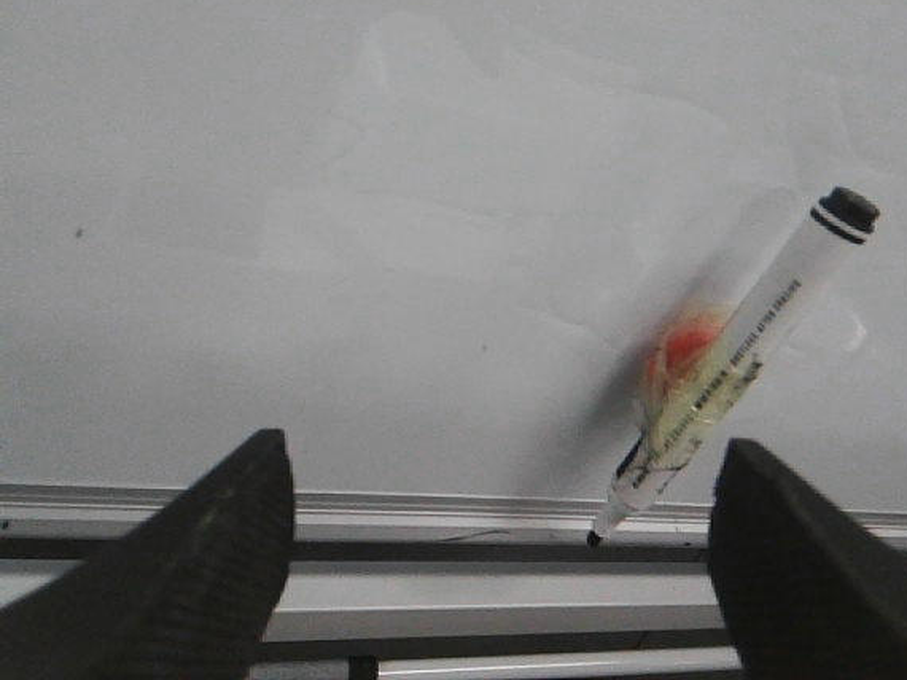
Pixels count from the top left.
Swiping the marker at x=732, y=362 away from the gripper: left or right, from the camera's view?
Right.
To centre the marker at x=732, y=362 by extending the frame, which side should I extend, right or left?
Right.
